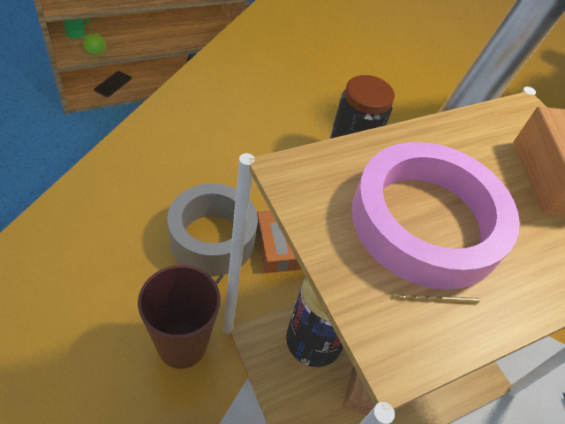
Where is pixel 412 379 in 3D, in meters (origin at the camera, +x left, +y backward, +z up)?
(-0.072, -0.280, -0.092)

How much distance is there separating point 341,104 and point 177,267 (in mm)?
310

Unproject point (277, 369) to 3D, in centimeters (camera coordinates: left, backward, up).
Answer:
(0.5, -56.2, -17.4)

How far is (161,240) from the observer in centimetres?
65.3

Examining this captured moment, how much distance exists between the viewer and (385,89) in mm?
658

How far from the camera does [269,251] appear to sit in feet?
2.068

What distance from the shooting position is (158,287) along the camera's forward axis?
0.515 metres

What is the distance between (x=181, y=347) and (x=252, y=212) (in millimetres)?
206

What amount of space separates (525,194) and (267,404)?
0.332m

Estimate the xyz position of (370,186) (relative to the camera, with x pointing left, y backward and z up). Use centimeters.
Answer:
(-5.7, -33.1, 1.6)

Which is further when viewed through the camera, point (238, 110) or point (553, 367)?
point (238, 110)

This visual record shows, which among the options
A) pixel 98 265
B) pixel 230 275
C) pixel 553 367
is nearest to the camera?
pixel 230 275

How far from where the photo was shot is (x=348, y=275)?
12.44 inches

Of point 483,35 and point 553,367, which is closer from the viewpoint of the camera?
point 553,367

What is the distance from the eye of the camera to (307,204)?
13.63 inches

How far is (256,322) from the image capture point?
59.3 centimetres

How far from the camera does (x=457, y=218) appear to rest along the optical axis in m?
0.356

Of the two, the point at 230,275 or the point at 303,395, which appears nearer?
the point at 230,275

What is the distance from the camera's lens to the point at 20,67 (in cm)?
204.5

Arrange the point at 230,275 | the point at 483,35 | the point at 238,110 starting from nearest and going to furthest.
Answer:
1. the point at 230,275
2. the point at 238,110
3. the point at 483,35

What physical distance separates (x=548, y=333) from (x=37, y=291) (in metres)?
0.526

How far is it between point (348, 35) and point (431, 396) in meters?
0.694

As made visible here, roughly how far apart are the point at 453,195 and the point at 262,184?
0.139 metres
